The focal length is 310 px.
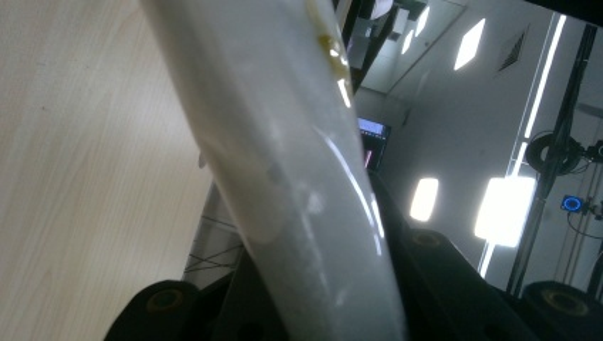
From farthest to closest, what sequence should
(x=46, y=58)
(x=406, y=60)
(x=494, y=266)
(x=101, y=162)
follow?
(x=406, y=60) > (x=494, y=266) > (x=101, y=162) > (x=46, y=58)

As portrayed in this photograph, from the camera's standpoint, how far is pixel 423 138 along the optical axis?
3.741 metres

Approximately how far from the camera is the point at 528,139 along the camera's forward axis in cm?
270.3

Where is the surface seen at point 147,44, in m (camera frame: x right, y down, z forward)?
(-0.140, -0.115, 0.280)

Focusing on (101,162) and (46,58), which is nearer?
(46,58)

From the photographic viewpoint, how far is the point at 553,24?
269.7cm

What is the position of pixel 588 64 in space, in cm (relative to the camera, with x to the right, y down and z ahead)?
(241.8, -89.4, 259.3)

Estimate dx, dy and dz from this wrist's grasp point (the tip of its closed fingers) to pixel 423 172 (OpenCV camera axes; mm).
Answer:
(1437, 19, 3547)

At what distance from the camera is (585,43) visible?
258.9cm

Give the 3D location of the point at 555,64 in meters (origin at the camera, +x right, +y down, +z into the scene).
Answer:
(2.229, -0.930, 2.690)

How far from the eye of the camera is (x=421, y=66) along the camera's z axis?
3.883 m

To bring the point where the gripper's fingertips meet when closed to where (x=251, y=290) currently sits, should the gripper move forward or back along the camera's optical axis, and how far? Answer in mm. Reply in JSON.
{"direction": "back", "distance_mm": 49}

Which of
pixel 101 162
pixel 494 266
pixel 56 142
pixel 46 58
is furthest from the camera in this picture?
pixel 494 266

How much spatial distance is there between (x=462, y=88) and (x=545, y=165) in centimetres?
120.8

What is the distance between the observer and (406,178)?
12.693 feet

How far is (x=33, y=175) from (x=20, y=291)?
92mm

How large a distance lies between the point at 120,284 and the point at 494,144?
3.343 m

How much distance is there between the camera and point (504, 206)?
278.6cm

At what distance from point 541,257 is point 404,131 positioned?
2.016 meters

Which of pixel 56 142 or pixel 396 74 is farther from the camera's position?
pixel 396 74

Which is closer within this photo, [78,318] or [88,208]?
[88,208]

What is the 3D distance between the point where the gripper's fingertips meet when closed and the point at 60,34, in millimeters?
200

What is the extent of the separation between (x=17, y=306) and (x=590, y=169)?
3.401 m

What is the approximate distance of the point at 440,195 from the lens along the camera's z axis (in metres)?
3.396

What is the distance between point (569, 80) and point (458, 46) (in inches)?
47.79

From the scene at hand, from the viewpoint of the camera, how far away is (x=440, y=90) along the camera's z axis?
364.4cm

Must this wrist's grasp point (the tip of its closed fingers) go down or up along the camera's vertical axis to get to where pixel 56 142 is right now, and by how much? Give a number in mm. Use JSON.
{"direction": "up", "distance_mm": 26}
